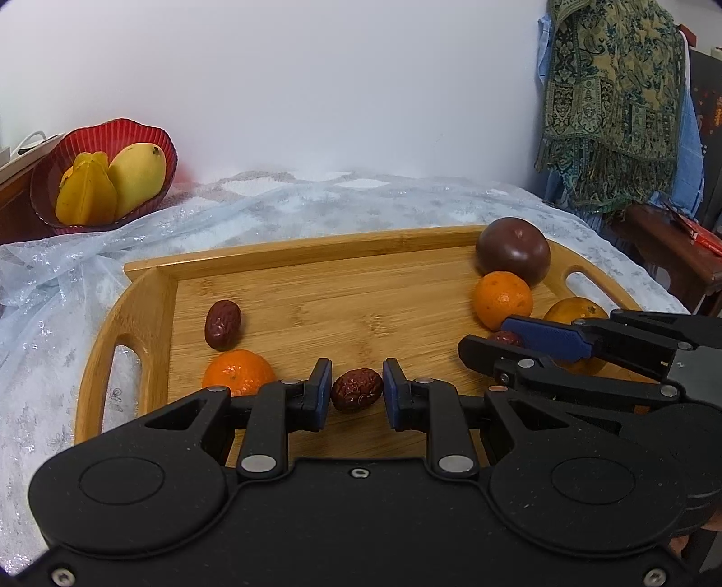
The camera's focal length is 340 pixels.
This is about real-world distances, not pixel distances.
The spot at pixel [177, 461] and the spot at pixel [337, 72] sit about 557 millimetres from each other.
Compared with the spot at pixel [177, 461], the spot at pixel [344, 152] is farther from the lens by 500 millimetres.
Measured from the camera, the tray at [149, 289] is 192 millimetres away.
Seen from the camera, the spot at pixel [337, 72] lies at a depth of 465 millimetres.
